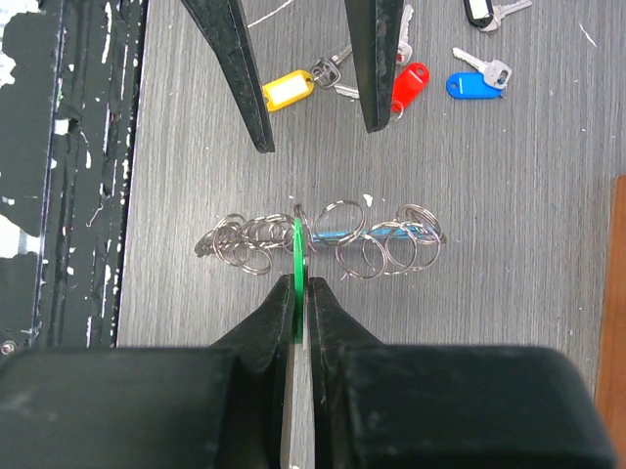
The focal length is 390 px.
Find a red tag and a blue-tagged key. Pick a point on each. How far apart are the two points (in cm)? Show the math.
Red tag: pixel (414, 78), depth ~ 31.5 cm
Blue-tagged key: pixel (466, 85), depth ~ 31.8 cm
Offset in the image plane ~ 4.5 cm
Depth offset = 31.8 - 31.5 = 0.3 cm
Total distance = sqrt(offset in the image plane**2 + depth offset**2) = sqrt(4.5**2 + 0.3**2) = 4.5 cm
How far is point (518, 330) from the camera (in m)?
0.317
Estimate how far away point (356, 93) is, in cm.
31.5
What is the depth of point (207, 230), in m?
0.306
